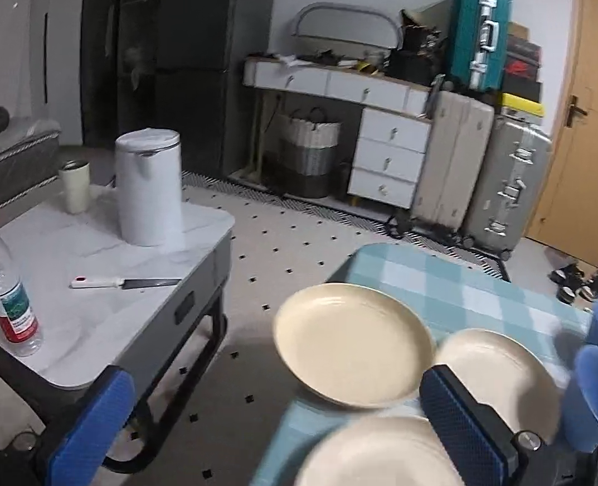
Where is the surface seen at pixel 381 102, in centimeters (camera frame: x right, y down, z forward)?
(41.1, -69.3, 155.7)

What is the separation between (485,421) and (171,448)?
756mm

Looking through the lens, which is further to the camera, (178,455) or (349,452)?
(178,455)

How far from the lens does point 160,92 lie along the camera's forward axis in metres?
1.821

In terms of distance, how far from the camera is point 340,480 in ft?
0.791

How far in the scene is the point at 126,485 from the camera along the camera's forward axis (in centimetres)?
51.3

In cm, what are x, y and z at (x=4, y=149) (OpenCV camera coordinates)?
(-112.2, -39.3, 91.9)

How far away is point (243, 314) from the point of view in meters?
1.042

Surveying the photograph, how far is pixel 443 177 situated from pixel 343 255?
0.691m

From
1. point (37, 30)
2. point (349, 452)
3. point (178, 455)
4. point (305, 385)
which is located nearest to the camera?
point (349, 452)

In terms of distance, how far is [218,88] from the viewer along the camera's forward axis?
67.38 inches

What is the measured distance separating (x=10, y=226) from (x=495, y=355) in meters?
1.082

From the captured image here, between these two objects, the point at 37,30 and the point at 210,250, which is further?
the point at 37,30

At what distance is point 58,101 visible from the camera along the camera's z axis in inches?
82.40

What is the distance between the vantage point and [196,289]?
26.93 inches

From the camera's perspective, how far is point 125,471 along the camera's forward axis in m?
0.536

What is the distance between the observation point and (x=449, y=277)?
1.883ft

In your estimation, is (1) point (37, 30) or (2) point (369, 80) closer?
(2) point (369, 80)

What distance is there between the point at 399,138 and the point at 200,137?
1112 mm

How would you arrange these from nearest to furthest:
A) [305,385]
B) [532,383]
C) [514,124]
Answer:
[305,385], [532,383], [514,124]

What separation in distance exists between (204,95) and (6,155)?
1124mm

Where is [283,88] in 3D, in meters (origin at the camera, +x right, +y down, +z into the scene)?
(-0.068, -0.805, 1.662)

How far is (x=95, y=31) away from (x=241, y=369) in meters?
2.440
